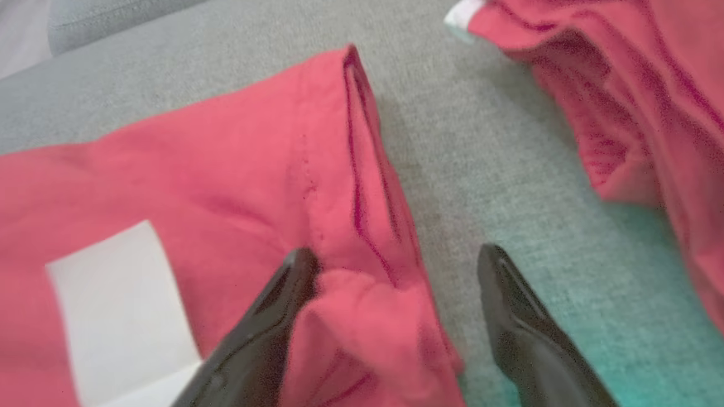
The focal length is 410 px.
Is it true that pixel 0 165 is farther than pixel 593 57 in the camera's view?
Yes

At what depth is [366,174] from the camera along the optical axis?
0.101m

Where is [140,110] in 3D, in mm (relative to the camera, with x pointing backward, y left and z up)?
(-181, 94, 39)

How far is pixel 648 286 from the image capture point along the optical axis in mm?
89

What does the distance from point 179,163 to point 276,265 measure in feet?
0.158

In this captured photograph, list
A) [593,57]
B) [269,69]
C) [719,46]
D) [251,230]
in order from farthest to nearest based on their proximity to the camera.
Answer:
[269,69] → [251,230] → [593,57] → [719,46]

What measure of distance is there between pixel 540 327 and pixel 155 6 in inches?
17.50

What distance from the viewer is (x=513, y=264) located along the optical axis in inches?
3.64

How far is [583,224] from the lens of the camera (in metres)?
0.102

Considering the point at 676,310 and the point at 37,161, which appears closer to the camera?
the point at 676,310

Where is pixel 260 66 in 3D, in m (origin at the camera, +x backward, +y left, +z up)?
(-0.180, 0.043, 0.058)

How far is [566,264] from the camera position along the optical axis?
0.097 metres

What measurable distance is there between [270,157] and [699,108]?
9.5cm

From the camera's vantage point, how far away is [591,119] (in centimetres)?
10.3

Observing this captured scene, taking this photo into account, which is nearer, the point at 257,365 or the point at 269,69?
the point at 257,365

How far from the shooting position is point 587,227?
101 millimetres

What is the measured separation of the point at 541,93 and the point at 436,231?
0.203 ft

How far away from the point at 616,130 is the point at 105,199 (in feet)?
0.450

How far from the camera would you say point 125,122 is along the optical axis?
17.7cm

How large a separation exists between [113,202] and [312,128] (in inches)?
2.46

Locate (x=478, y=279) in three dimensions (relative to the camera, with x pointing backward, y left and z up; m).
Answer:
(-0.097, -0.028, -0.018)

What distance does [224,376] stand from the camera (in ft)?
0.233

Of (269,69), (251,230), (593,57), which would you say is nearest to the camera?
(593,57)
